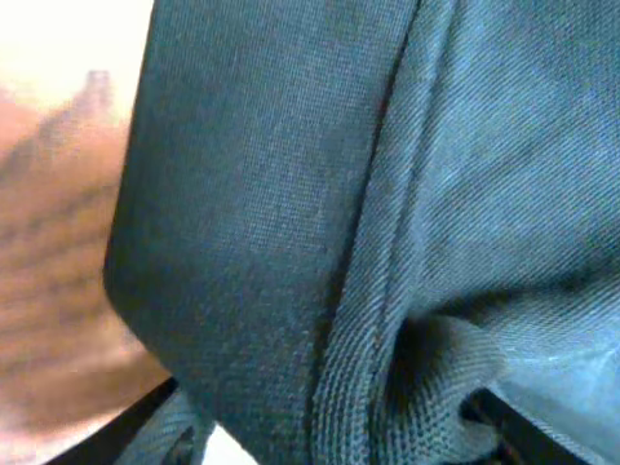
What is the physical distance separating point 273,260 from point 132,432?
0.116ft

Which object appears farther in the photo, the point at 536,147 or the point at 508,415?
the point at 536,147

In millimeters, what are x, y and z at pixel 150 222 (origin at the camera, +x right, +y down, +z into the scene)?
(-33, -2, 87)

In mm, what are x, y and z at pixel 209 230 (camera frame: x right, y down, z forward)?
(-20, 0, 84)

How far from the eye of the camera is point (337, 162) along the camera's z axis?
0.084 m

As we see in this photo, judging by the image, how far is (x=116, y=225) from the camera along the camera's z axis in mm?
92

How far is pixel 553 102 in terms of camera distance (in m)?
0.093

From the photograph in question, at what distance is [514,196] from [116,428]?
0.288 feet

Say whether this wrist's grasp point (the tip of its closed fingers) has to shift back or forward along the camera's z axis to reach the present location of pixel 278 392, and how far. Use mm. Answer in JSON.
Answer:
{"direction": "back", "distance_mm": 26}

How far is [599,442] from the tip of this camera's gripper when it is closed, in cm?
12.3

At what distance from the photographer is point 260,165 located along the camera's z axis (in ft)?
0.278

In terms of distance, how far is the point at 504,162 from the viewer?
9.2 centimetres

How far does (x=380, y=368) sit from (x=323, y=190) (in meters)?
0.035

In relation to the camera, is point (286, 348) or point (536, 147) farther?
point (536, 147)

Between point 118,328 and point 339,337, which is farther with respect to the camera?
point 118,328

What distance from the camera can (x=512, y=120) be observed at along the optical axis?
9.3 cm

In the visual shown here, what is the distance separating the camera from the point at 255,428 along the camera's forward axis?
0.069 metres

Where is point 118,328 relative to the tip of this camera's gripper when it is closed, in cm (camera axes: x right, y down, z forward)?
(-4.6, -1.2, 0.1)

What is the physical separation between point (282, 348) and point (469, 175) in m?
0.055

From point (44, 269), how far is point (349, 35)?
0.082m

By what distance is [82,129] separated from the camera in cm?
8.9

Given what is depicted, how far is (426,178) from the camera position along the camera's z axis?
85mm

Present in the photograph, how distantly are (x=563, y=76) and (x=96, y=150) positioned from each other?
104mm

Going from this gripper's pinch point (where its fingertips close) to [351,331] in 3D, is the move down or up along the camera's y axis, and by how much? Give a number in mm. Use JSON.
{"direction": "up", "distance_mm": 17}

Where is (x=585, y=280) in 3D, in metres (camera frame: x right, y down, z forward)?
(0.060, 0.011, 0.089)
